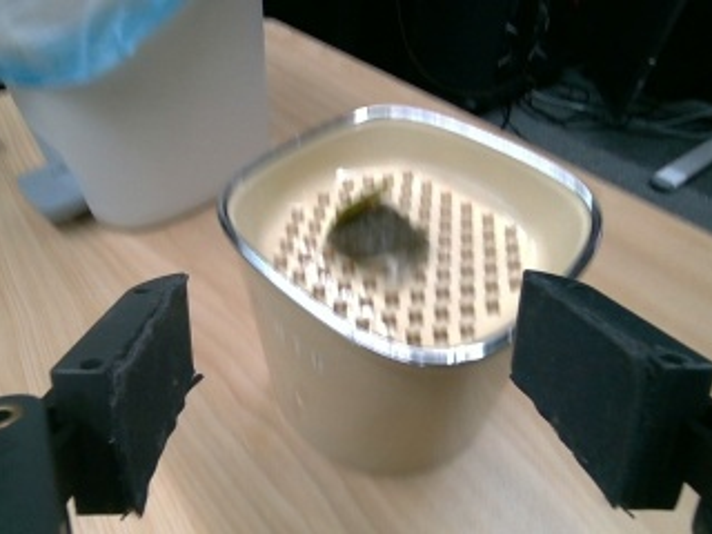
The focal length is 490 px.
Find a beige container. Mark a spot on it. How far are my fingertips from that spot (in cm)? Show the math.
Where the fingertips would meet: pixel (349, 294), depth ≈ 11.2 cm
Beige container: pixel (152, 130), depth ≈ 33.7 cm
Ahead = object depth - fingertip depth = 33.7 - 11.2 = 22.5 cm
Right of the fingertips ≈ -11.9 cm
Down from the fingertips ≈ -10.2 cm
Straight-line distance = sqrt(ahead^2 + right^2 + down^2) = sqrt(22.5^2 + (-11.9)^2 + (-10.2)^2) = 27.4 cm
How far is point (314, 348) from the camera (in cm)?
19.3
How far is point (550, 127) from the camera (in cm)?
170.9
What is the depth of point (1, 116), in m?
0.534
